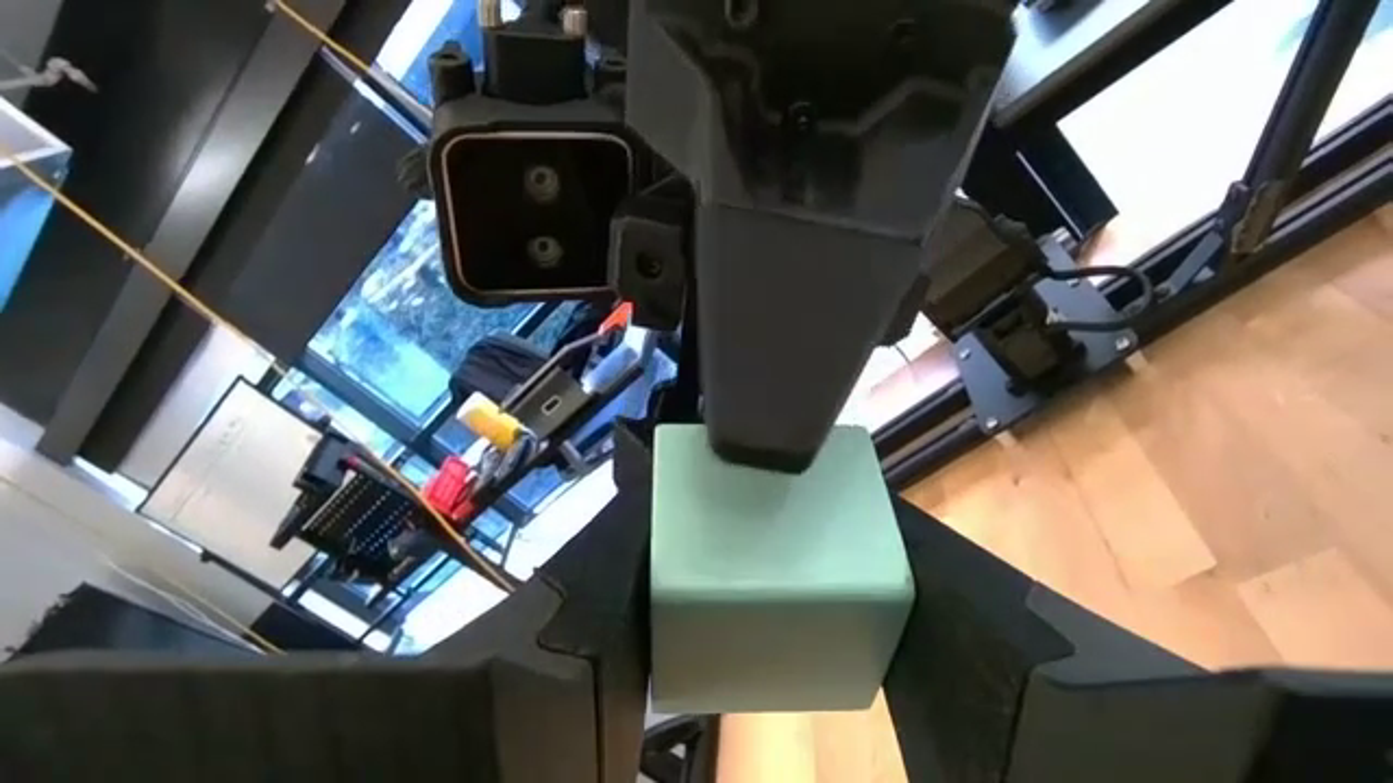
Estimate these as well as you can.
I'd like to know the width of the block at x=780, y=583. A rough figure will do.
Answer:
29 millimeters.
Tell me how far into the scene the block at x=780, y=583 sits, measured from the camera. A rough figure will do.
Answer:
82 millimeters.
